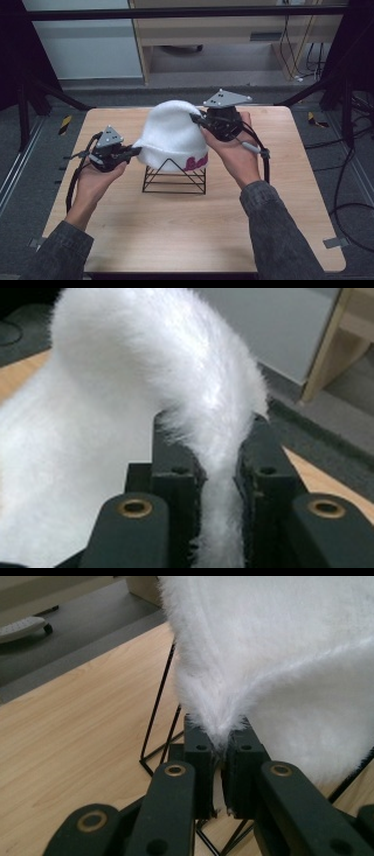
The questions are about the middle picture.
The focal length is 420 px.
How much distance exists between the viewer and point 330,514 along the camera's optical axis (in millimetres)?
70

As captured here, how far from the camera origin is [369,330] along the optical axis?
1324mm

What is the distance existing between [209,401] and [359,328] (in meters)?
1.391

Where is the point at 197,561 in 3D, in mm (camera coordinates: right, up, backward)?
(2, -26, -84)

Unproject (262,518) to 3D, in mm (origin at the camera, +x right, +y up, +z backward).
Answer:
(14, -17, -80)

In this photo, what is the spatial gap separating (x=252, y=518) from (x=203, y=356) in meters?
0.043

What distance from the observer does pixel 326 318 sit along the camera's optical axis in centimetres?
137.3

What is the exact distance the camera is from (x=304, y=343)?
1.470 m

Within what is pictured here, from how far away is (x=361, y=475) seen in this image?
137.7cm

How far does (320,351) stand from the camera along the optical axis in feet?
4.753

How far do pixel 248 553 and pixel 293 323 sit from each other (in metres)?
1.476

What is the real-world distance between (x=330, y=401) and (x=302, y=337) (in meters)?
0.294

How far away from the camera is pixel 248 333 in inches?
63.24

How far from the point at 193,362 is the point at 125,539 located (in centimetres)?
5.2

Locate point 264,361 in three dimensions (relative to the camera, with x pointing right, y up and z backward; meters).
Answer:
(0.292, 0.258, -1.623)

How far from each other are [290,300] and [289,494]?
4.772 ft

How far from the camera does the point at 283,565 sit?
8.0cm

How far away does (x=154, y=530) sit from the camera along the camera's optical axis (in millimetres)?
65
